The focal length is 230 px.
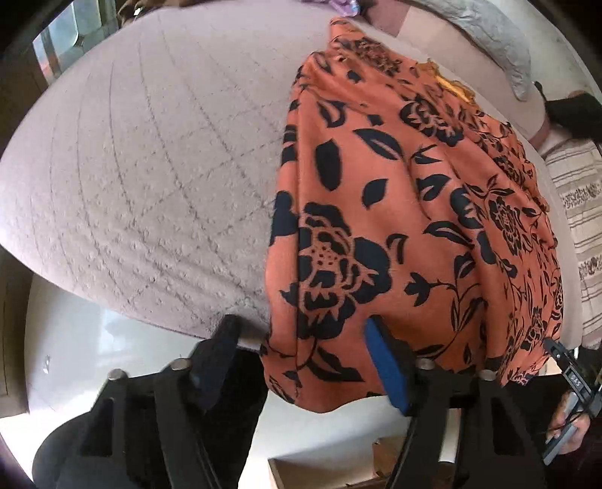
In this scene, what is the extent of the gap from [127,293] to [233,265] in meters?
0.066

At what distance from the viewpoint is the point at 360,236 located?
0.116 meters

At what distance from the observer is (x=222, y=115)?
5.68 inches

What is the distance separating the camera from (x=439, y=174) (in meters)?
0.123

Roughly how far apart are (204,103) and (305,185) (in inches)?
4.87

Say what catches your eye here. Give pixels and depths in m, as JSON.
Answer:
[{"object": "orange floral garment", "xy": [395, 211], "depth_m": 0.118}, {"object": "quilted bed", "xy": [143, 169], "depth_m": 0.121}]

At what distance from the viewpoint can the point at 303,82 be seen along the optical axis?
14.0 centimetres

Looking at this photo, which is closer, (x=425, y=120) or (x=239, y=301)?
(x=239, y=301)

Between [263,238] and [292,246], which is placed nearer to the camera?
[292,246]

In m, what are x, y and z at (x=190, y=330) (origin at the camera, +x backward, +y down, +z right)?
(-0.108, 0.038, -0.057)

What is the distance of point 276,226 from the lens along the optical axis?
110 millimetres

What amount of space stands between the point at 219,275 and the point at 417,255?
0.108 metres

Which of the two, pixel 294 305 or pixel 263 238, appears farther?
pixel 263 238

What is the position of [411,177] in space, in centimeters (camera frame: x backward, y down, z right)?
(-12.4, -5.0, 6.8)

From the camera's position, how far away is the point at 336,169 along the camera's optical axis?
123 millimetres

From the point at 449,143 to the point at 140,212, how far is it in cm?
24.3

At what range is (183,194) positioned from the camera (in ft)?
0.406

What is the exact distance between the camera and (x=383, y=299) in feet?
0.363
